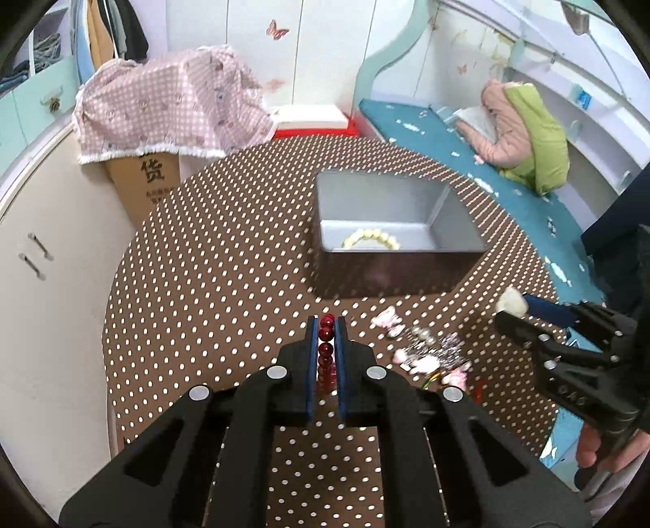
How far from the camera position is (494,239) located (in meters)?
0.289

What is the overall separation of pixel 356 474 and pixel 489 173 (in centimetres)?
131.2

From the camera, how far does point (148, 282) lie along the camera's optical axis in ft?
0.674

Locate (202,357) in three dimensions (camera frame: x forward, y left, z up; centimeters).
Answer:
(17.4, 10.0, -7.8)

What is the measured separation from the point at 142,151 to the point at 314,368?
0.986 metres

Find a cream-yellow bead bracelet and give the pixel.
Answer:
(370, 235)

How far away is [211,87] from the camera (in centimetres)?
76.0

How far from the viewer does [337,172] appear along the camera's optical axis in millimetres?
218

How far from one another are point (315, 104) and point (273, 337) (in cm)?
153.7

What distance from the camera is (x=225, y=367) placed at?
0.565ft

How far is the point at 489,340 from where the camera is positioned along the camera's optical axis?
202mm

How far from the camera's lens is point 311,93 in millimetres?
1271

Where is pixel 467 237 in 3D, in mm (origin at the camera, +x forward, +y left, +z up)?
(208, -135, 22)

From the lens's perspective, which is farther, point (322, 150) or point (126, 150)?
point (126, 150)

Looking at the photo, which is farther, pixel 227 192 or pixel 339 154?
pixel 339 154

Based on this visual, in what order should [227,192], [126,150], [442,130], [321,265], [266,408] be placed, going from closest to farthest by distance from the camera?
1. [266,408]
2. [321,265]
3. [227,192]
4. [126,150]
5. [442,130]

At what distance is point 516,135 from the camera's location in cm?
84.0

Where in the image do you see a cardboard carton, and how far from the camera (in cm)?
(148, 182), 79.2 cm

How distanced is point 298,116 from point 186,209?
3.778ft
